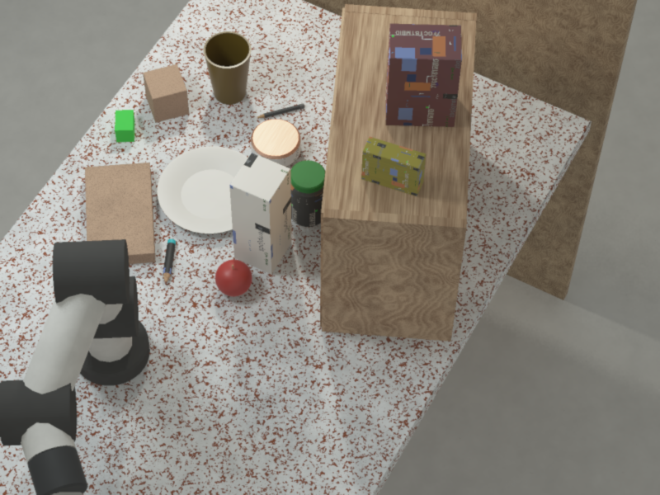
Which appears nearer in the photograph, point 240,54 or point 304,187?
point 304,187

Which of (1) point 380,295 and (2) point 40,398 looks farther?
(1) point 380,295

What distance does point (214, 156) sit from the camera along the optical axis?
9.571ft

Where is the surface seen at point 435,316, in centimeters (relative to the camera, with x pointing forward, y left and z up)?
(267.8, -16.4, -10.7)

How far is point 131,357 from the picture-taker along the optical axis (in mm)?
2674

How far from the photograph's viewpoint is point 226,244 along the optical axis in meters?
2.83

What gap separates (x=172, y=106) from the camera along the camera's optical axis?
2950 millimetres

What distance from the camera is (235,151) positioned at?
2918 mm

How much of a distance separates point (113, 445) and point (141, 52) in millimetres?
1502

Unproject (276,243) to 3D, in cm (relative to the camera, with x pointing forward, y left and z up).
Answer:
(275.9, 8.5, 0.6)

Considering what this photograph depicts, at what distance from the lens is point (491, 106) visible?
3000 mm

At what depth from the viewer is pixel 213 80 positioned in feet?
9.67

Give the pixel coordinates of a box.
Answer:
[261, 213]

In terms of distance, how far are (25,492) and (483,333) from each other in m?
1.23

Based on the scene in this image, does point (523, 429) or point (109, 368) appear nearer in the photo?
point (109, 368)

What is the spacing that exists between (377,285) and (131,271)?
438mm

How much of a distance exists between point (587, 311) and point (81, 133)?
3.852 feet

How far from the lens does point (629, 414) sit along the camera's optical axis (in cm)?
342.7
